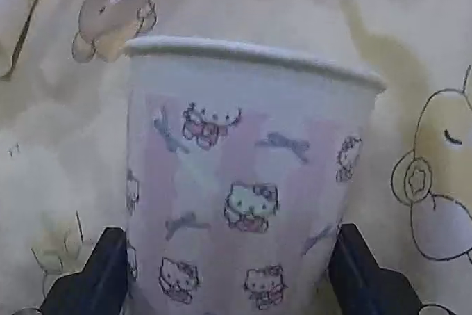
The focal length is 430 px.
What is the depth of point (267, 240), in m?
0.085
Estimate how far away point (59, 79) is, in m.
0.210
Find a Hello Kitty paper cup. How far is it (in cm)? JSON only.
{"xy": [245, 140], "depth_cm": 8.1}
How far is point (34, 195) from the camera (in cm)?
16.8
